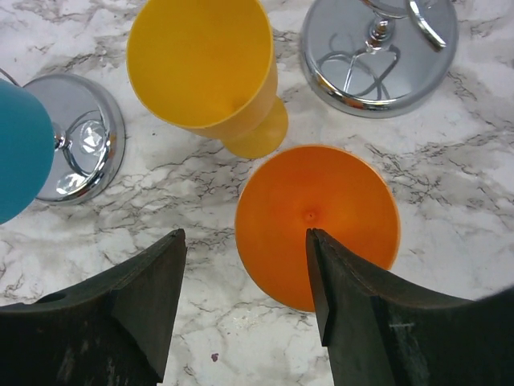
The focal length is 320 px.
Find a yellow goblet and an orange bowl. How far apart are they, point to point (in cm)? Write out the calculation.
Yellow goblet: at (202, 63), depth ~ 21.0 cm
Orange bowl: at (320, 186), depth ~ 19.3 cm
Difference in the image plane ~ 11.2 cm
Depth difference = 21.0 - 19.3 = 1.7 cm
Straight-line distance = sqrt(difference in the image plane**2 + depth difference**2) = sqrt(11.2**2 + 1.7**2) = 11.3 cm
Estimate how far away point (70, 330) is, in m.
0.060
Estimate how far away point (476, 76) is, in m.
0.302
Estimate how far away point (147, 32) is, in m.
0.179
